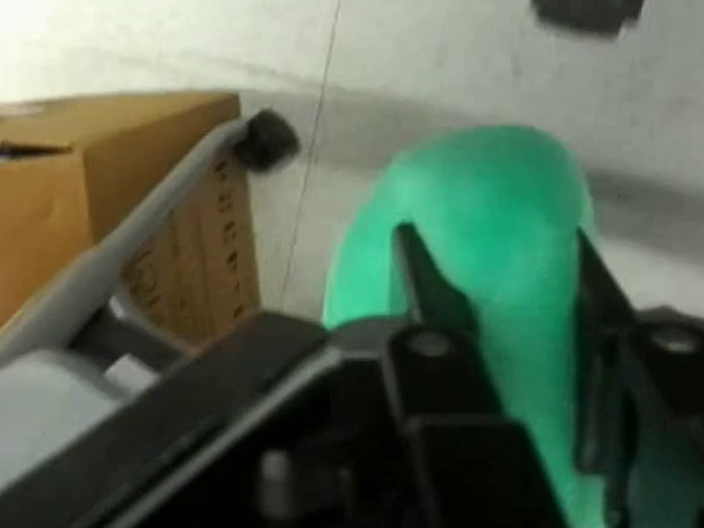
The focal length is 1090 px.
**What depth does the camera see point 288,139 at (cm)? A rough figure will do. Tell me briefly.**
That's 108 cm.

**Point 643,119 from point 124,371, distance (cm)? A rough figure will do. Tell me briefly.**
Estimated: 57 cm.

**distance camera point 313,342
I need it in cm. A rough figure will do. Tell me briefly.**
Somewhere near 13 cm.

**How far apart are point 46,131 and point 313,342 in real space, point to point (cm)? A rough figure will do. Tell me briefly.**
Somewhere around 77 cm.

